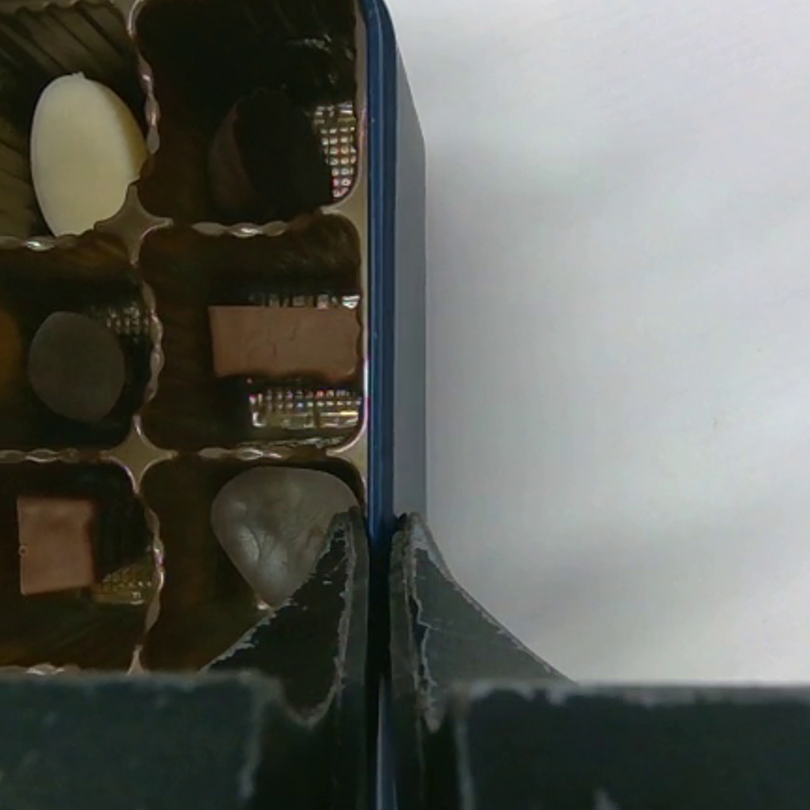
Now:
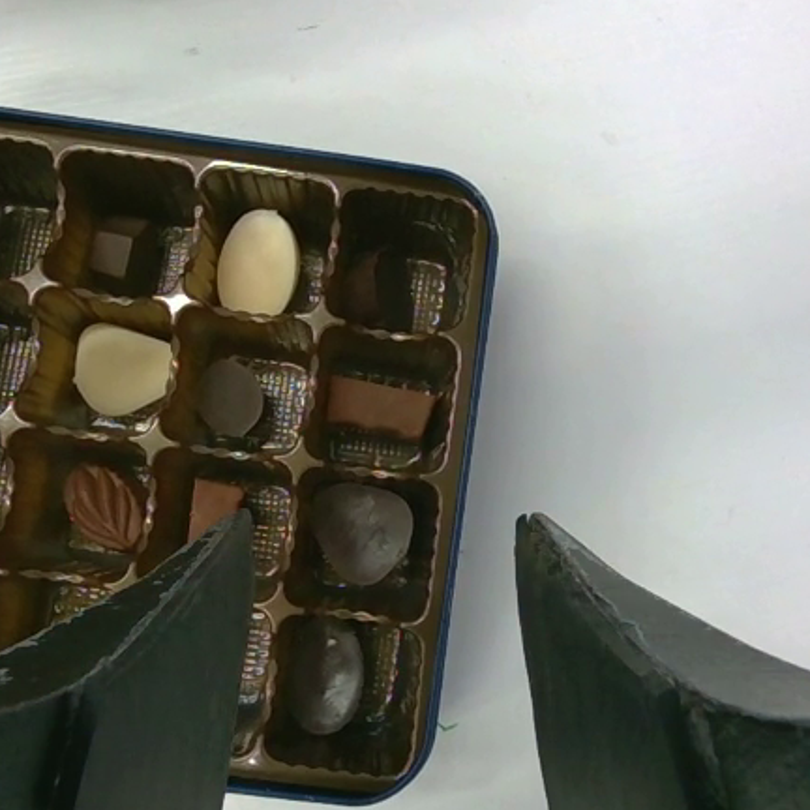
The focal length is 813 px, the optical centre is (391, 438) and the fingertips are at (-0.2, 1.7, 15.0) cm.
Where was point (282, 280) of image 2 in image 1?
[104, 176]
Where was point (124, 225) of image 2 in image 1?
out of view
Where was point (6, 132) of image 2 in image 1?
out of view
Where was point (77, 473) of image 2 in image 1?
out of view
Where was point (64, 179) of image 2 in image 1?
out of view
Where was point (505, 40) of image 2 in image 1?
out of view
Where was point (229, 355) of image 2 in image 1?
[61, 303]
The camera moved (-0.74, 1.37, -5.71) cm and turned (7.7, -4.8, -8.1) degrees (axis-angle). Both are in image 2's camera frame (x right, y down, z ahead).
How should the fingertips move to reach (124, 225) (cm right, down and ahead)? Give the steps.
Same point in image 1: out of view, so can't triangulate
Depth by eye ≈ 26.6 cm
Right of the camera = (x − centre x) × depth ÷ focal length = (124 − 391) × 26.6 ÷ 813 = -8.7 cm
Down from the camera = (y − centre y) × depth ÷ focal length = (225 − 438) × 26.6 ÷ 813 = -7.0 cm
Offset = (right, down, depth) − fingertips = (-8.7, -7.0, 26.6) − (-0.2, 1.7, 15.0) = (-8.5, -8.7, 11.6) cm
Would closing now pinch that exact spot? no
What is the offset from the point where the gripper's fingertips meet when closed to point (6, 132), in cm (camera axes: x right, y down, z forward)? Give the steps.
Same point in image 1: out of view, so can't triangulate
Depth by eye ≈ 23.9 cm
Right of the camera = (x − centre x) × depth ÷ focal length = (6 − 391) × 23.9 ÷ 813 = -11.3 cm
Down from the camera = (y − centre y) × depth ÷ focal length = (132 − 438) × 23.9 ÷ 813 = -9.0 cm
Offset = (right, down, depth) − fingertips = (-11.3, -9.0, 23.9) − (-0.2, 1.7, 15.0) = (-11.1, -10.7, 8.9) cm
Would closing now pinch that exact spot? no
